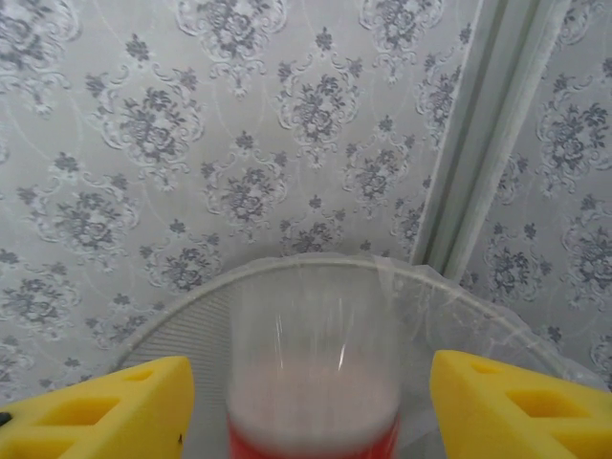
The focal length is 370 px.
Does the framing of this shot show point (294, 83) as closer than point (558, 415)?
No

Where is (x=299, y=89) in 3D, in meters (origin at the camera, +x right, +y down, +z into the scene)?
(-0.005, -0.098, 0.261)

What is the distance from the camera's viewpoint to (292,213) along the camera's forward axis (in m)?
0.32

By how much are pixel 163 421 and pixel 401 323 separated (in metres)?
0.22

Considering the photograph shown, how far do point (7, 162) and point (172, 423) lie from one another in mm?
226

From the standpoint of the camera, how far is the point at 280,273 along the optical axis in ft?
0.85

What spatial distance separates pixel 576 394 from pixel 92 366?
1.282ft

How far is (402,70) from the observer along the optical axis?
279mm

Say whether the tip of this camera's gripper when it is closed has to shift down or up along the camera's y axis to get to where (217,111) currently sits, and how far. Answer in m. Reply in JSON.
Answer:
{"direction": "up", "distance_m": 0.115}

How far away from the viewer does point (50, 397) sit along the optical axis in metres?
0.07

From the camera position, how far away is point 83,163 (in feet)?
0.79

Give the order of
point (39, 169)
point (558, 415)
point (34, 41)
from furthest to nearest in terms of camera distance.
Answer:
1. point (39, 169)
2. point (34, 41)
3. point (558, 415)

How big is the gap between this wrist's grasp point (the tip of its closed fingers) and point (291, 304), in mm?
174

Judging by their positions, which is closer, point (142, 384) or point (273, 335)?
point (142, 384)

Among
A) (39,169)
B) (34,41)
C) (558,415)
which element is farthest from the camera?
(39,169)

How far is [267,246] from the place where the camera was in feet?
1.10

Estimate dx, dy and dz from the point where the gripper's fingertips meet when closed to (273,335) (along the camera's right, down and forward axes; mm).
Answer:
(-24, 38, 168)

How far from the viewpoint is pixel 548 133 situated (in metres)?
0.28

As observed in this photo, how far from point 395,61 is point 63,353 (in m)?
0.37

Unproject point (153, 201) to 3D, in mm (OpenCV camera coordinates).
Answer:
(-113, -21, 273)

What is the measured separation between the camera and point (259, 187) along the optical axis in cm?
29.8

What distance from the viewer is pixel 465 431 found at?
7.6 centimetres

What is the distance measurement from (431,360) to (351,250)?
13.8cm

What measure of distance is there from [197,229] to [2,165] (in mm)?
129

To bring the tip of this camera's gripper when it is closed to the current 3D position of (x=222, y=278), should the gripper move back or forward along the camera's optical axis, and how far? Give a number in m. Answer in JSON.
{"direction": "forward", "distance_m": 0.152}

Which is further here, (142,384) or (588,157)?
(588,157)

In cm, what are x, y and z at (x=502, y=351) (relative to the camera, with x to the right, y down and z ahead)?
(11.8, 7.3, 22.3)
